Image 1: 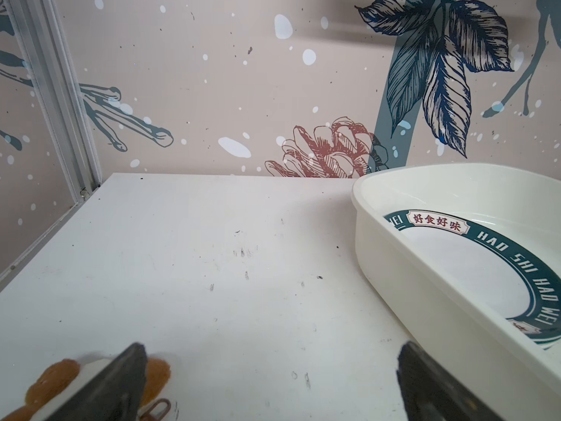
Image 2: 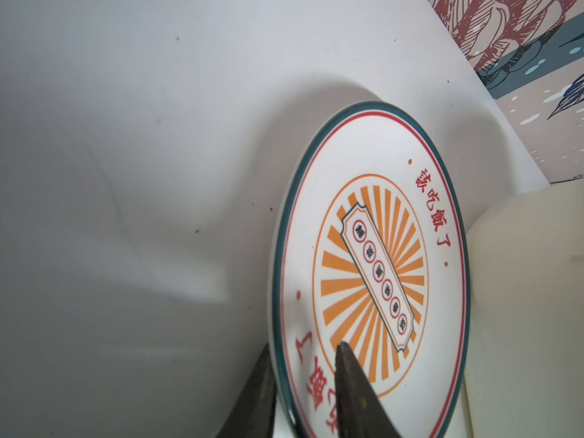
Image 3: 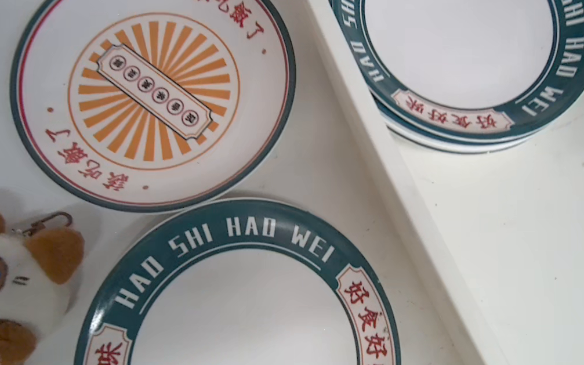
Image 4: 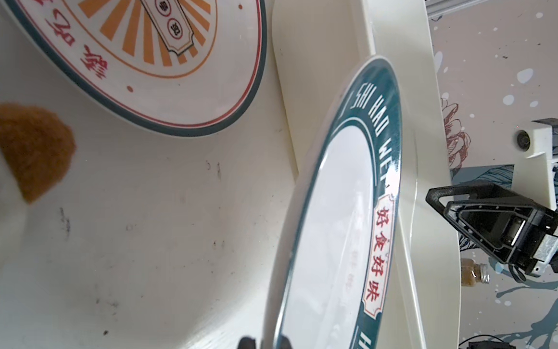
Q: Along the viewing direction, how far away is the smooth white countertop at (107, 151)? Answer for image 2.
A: Roughly 7 cm from the viewpoint.
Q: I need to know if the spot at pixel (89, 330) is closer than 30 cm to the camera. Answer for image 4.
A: Yes
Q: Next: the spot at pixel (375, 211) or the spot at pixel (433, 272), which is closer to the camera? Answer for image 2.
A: The spot at pixel (375, 211), by the look of it.
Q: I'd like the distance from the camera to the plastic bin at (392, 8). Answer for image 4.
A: 45 cm, roughly.
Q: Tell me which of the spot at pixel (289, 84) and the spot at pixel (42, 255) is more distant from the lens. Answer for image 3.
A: The spot at pixel (289, 84), I'd say.
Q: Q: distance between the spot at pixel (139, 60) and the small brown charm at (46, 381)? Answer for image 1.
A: They're about 42 cm apart.
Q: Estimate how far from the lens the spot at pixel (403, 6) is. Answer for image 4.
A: I'd estimate 45 cm.
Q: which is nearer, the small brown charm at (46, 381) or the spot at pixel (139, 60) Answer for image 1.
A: The nearer one is the small brown charm at (46, 381).
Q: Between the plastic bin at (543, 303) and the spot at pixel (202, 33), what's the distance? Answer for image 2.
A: It comes to 23 cm.
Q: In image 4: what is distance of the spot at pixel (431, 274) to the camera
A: Roughly 52 cm from the viewpoint.
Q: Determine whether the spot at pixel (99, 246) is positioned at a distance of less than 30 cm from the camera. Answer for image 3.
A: Yes
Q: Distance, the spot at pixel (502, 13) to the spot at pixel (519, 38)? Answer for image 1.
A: About 6 cm, straight-line.
